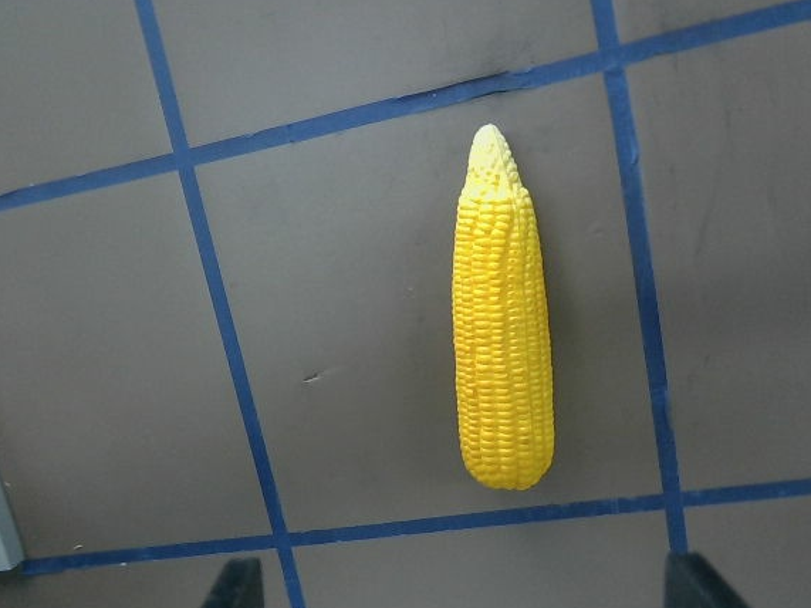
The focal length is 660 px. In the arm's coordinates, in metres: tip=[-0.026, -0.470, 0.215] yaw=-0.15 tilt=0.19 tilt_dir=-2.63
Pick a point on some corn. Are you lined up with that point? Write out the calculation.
Corn: at (503, 347)
Going straight down, the gripper lands at: (485, 375)
Error right in the picture: about 0.009 m
Error up in the picture: about 0.014 m
Picture right, in the arm's axes = (cos(yaw), sin(yaw)) = (cos(-0.15), sin(-0.15)) = (0.989, -0.149)
Picture up, in the arm's axes = (-sin(yaw), cos(yaw)) = (0.149, 0.989)
Move = error right * picture right + error up * picture up = 0.009 * (0.989, -0.149) + 0.014 * (0.149, 0.989) = (0.011, 0.013) m
Goal = tip + move = (-0.026, -0.470) + (0.011, 0.013) = (-0.015, -0.457) m
Length of the move = sqrt(0.011^2 + 0.013^2) = 0.017 m
Lined up (within 0.02 m)? 0.017 < 0.02, so yes
